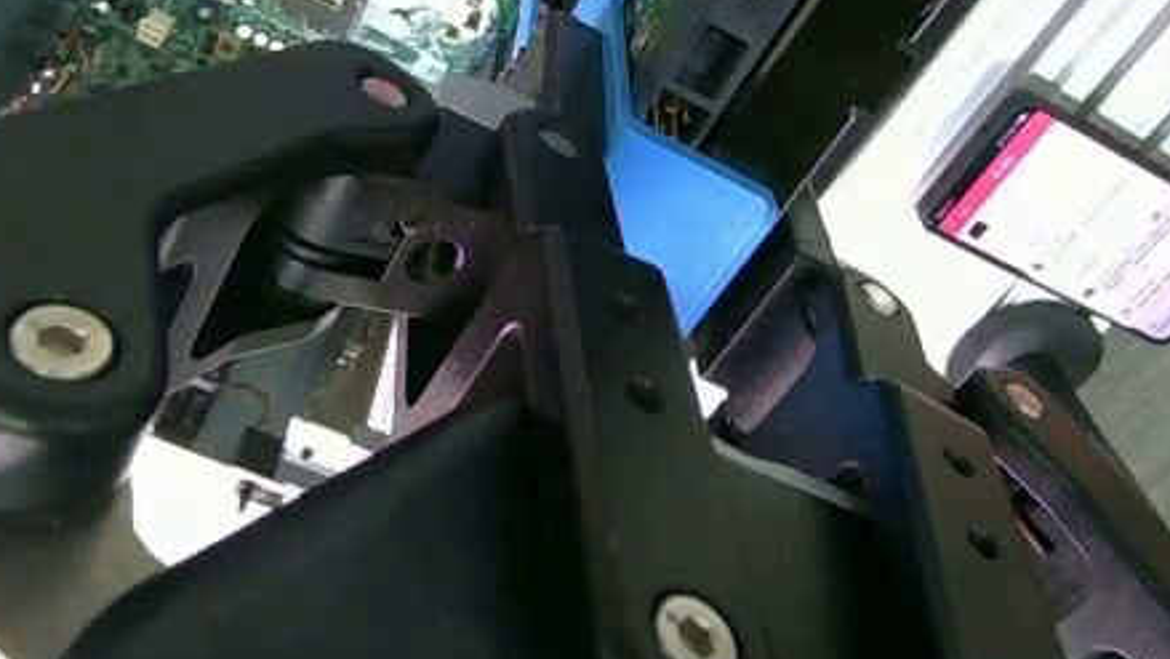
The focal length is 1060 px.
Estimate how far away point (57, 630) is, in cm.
6.3
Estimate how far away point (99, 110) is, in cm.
8.6
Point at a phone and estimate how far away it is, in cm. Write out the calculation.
Location: (1046, 198)
Edge pixels: (1055, 292), (1131, 158)
Apparent span = sqrt((1131 - 1055)**2 + (292 - 158)**2) = 154 px
Real span ~ 7.6 cm
Distance = focal length * real span / apparent span = 1060 * 7.6 / 154 = 52.3 cm
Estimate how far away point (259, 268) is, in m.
0.102
